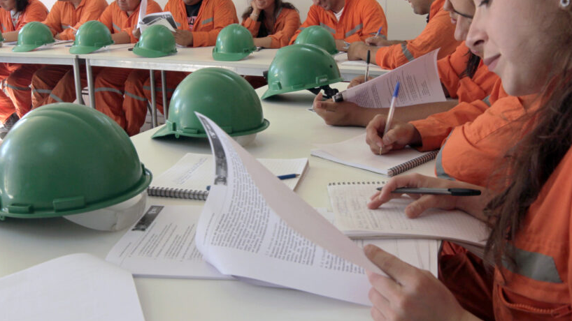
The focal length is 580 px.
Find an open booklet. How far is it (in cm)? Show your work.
Position in the image: (186, 261)
Edges: (113, 246), (436, 251)
Size in pixels = √((436 - 113)² + (251 - 246)²) = 323 px
Actual size ≈ 39.9 cm
Depth = focal length × actual size / size in pixels = 580 × 39.9 / 323 = 71.6 cm
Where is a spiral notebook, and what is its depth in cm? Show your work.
Position in the image: (397, 219)
Edges: (330, 203), (486, 236)
Size in pixels = √((486 - 330)² + (236 - 203)²) = 159 px
Actual size ≈ 21.2 cm
Depth = focal length × actual size / size in pixels = 580 × 21.2 / 159 = 77.3 cm
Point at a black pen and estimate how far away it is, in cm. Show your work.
Position in the image: (438, 191)
Edges: (377, 188), (481, 192)
Size in pixels = √((481 - 377)² + (192 - 188)²) = 104 px
Actual size ≈ 14.2 cm
Depth = focal length × actual size / size in pixels = 580 × 14.2 / 104 = 79.2 cm
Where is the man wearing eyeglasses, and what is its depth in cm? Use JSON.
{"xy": [122, 34], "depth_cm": 321.1}
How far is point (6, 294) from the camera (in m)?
0.609
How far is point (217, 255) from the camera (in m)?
0.669
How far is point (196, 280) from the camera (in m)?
0.658
